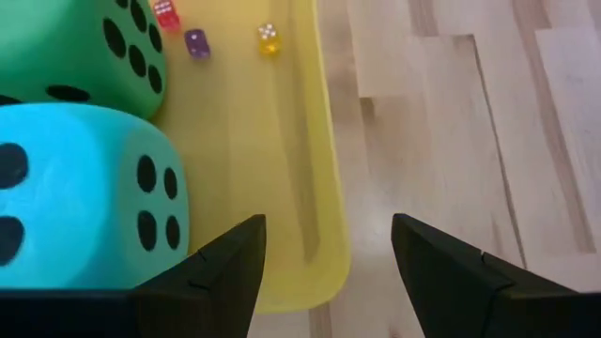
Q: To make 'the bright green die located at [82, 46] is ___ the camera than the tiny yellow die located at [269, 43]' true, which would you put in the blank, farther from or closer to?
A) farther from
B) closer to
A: B
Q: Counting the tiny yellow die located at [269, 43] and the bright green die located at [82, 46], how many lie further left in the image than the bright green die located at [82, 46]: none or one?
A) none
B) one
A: A
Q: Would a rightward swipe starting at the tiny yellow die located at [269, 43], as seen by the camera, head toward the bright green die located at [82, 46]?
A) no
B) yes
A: A
